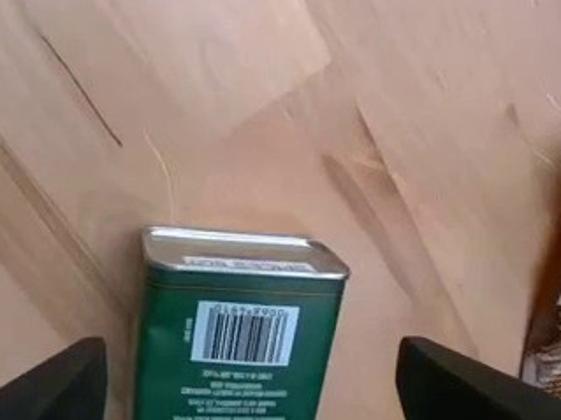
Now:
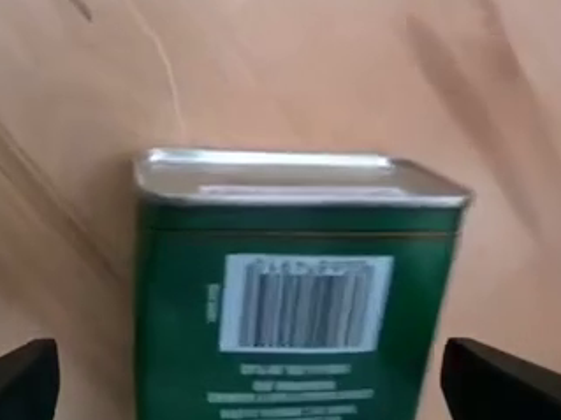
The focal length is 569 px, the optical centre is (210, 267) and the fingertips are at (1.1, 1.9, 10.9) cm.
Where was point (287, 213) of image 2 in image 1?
[237, 278]
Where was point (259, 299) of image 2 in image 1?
[216, 329]
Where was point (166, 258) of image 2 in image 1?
[160, 302]
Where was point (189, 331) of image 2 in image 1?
[171, 347]
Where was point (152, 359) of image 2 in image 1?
[146, 364]
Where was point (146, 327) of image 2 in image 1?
[144, 344]
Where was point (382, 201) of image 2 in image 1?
[294, 274]
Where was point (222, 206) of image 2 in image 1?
[198, 272]
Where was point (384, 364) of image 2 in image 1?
[293, 375]
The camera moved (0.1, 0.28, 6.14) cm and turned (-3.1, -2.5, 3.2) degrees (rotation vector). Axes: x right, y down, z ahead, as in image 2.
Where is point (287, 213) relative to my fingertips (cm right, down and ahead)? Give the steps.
In image 1: (237, 278)
Lens distortion: small
With the camera's turn undone = (237, 278) rotated by (3.1, 2.5, -3.2) degrees = (262, 245)
Disparity in y = 245 - 213 = 32 px
Pixels from centre = 245 - 267 = -22 px
Depth = (focal length * move down - pixels from centre * move ahead) / disparity = (569 * 0.28 - (-22) * 6.14) / 32 = (159.32 - (-135.08)) / 32 = 294.4 / 32 = 9.2 cm
Right of the camera = (x - centre x) * depth / focal length = (287 - 210) * 9.2 / 569 = 1.2 cm
Down from the camera = (y - centre y) * depth / focal length = (213 - 267) * 9.2 / 569 = -0.9 cm
From the fingertips = (right, down, depth) - fingertips = (1.2, -0.9, 9.2) - (1.1, 1.9, 10.9) = (0.1, -2.8, -1.7) cm
Is that point where the fingertips would close? no
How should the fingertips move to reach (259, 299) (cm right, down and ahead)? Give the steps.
In image 1: (216, 329)
Lens distortion: small
With the camera's turn undone = (216, 329) rotated by (3.1, 2.5, -3.2) degrees = (243, 297)
Disparity in x = 243 - 259 = -16 px
Pixels from centre = 243 - 210 = 33 px
Depth = (focal length * move right - pixels from centre * move ahead) / disparity = (569 * 0.1 - 33 * 6.14) / (-16) = (56.9 - 202.62) / (-16) = -145.72 / (-16) = 9.1 cm
Right of the camera = (x - centre x) * depth / focal length = (259 - 210) * 9.1 / 569 = 0.8 cm
Down from the camera = (y - centre y) * depth / focal length = (299 - 267) * 9.1 / 569 = 0.5 cm
From the fingertips = (right, down, depth) - fingertips = (0.8, 0.5, 9.1) - (1.1, 1.9, 10.9) = (-0.3, -1.4, -1.8) cm
Is that point where the fingertips would close? no
